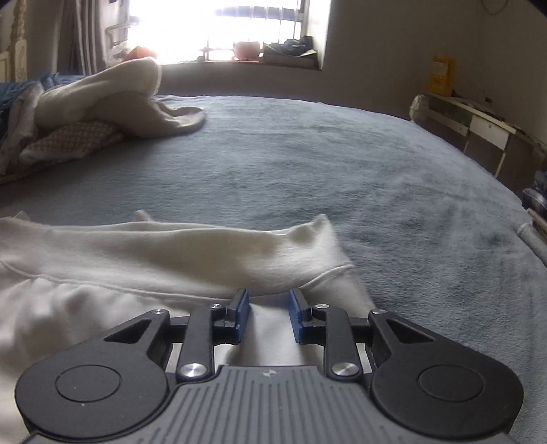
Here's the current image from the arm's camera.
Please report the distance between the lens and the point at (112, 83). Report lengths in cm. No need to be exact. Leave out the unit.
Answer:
35
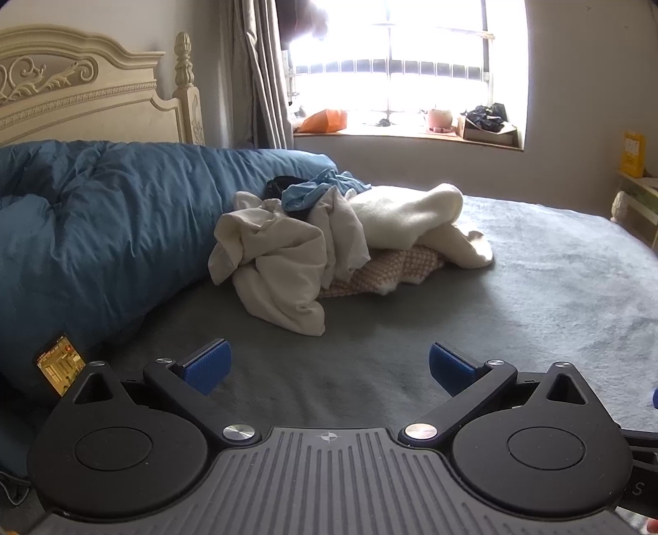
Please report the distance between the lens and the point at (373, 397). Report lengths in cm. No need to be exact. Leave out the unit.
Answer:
38
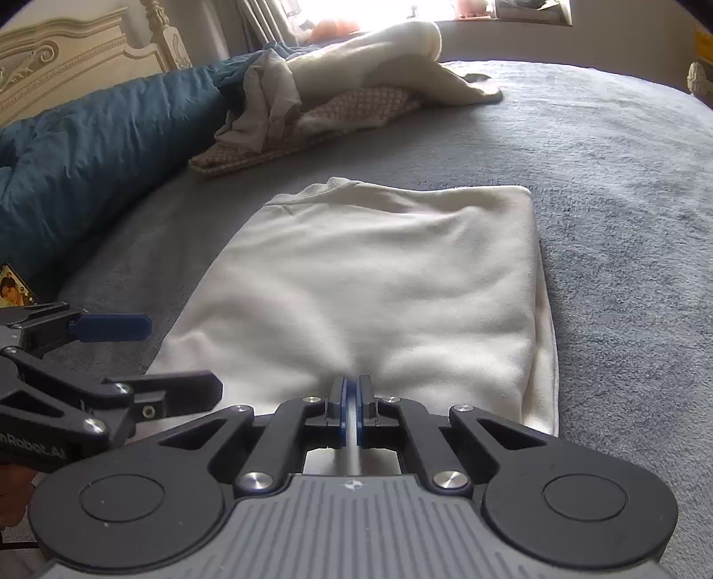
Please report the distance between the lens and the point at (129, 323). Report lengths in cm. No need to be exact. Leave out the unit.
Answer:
16
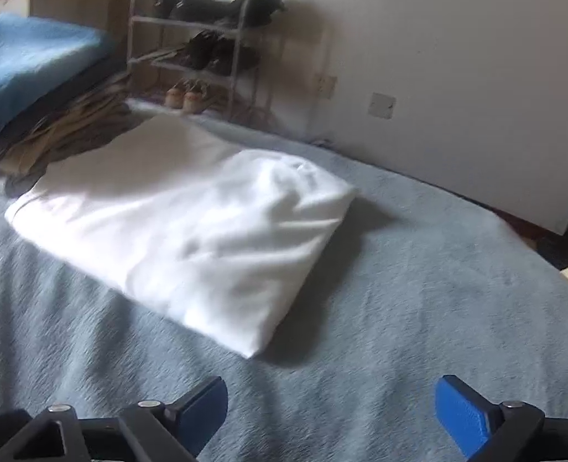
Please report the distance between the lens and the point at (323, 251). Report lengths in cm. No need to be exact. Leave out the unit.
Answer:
40
